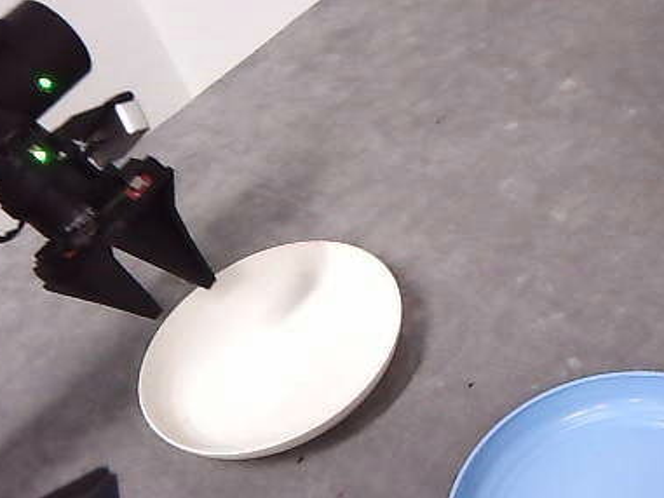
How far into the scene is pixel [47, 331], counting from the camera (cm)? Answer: 71.0 centimetres
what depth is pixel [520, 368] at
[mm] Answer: 496 millimetres
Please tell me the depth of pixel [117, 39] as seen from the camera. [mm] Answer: 1499 millimetres
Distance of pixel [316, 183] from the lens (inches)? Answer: 29.0 inches
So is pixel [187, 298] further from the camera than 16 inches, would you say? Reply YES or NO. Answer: YES
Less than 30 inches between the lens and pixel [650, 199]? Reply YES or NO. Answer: YES
